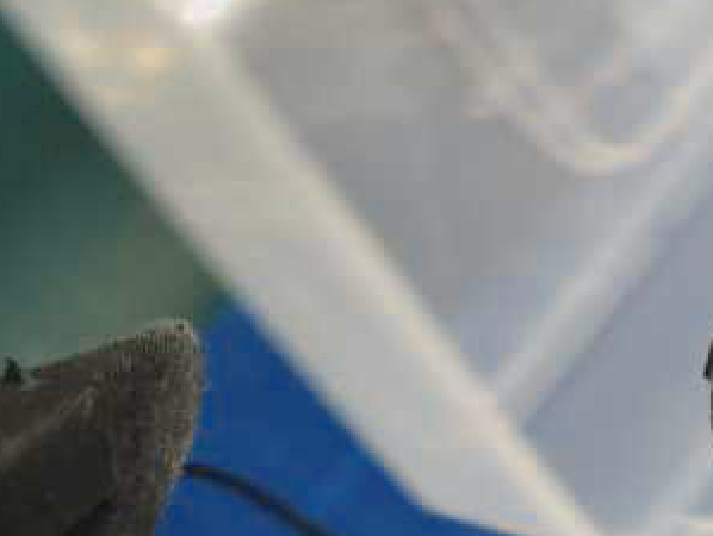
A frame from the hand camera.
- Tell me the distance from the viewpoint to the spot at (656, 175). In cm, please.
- 38.6 centimetres, roughly.
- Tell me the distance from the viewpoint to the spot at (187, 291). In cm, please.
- 39.6 centimetres, roughly.
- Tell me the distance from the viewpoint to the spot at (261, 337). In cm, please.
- 39.9 centimetres, roughly.
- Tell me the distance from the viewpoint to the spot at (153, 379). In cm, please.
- 15.2 centimetres, roughly.
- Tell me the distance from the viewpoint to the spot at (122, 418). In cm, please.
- 14.2 centimetres, roughly.
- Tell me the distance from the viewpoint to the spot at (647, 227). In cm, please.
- 38.3 centimetres, roughly.
